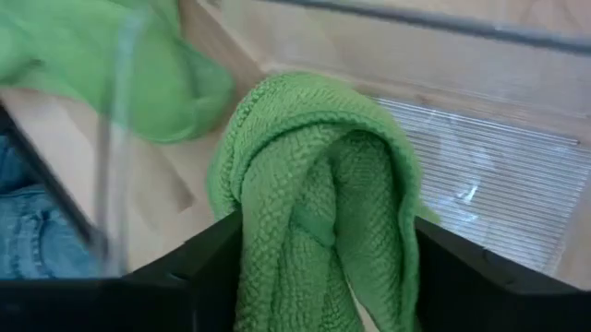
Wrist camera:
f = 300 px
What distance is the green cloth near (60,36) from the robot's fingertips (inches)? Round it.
About 7 in from the green cloth near (60,36).

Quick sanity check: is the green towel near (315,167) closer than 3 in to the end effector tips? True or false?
true

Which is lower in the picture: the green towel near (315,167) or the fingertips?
The fingertips are lower in the picture.

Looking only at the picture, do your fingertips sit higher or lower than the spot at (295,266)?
In the picture, the fingertips appear higher than the spot at (295,266).

